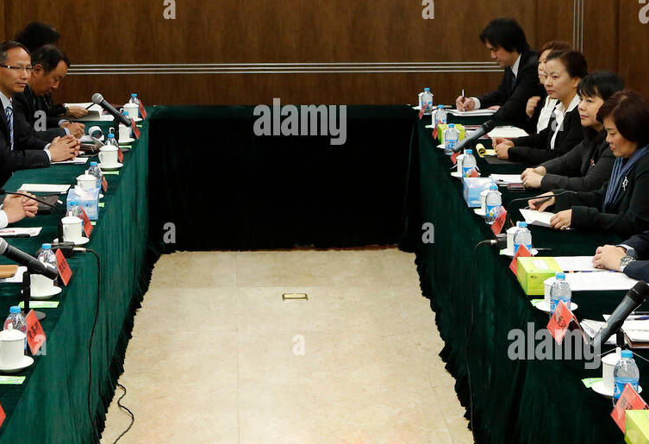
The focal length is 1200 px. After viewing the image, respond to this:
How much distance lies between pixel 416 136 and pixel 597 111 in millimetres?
1998

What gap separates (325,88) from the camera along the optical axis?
28.5ft

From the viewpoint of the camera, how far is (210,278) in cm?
621

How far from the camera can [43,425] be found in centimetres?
312

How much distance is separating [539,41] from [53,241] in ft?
17.3

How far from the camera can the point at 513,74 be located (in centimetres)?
667

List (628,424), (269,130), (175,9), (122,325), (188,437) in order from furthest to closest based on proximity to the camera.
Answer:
(175,9)
(269,130)
(122,325)
(188,437)
(628,424)

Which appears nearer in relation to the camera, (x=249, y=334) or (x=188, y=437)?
(x=188, y=437)

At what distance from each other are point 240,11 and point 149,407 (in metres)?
4.57

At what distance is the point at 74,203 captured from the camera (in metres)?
4.53

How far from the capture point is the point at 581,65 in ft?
17.3

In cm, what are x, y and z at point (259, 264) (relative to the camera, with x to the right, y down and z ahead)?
(-35, 23, 645)

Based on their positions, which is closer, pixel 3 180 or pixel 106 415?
pixel 106 415

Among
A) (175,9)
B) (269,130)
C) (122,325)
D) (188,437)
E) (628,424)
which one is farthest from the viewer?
(175,9)

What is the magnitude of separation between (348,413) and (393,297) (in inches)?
56.9

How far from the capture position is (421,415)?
14.9ft

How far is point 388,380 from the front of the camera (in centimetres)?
487

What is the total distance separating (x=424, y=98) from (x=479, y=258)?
2.56 meters

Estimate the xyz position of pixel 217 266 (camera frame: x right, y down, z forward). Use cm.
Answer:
(-57, 24, 641)

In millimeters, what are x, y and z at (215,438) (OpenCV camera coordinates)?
(-387, 768, 4310)

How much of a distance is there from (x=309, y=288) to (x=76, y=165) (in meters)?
1.33

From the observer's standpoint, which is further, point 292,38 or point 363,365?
point 292,38

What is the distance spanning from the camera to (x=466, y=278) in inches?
186
